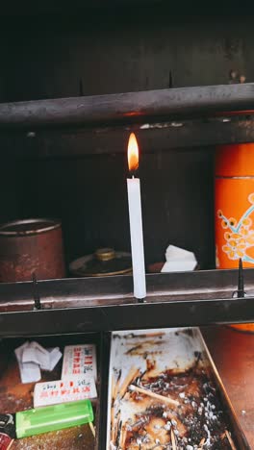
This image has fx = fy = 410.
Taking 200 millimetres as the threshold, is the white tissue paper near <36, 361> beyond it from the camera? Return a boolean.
True

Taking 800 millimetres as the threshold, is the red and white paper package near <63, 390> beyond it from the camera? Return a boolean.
False

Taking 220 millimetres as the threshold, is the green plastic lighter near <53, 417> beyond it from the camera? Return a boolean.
True

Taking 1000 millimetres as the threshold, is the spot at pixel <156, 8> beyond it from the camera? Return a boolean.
False

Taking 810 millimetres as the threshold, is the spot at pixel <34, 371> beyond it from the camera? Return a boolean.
False

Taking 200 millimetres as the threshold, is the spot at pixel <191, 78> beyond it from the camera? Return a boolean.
True

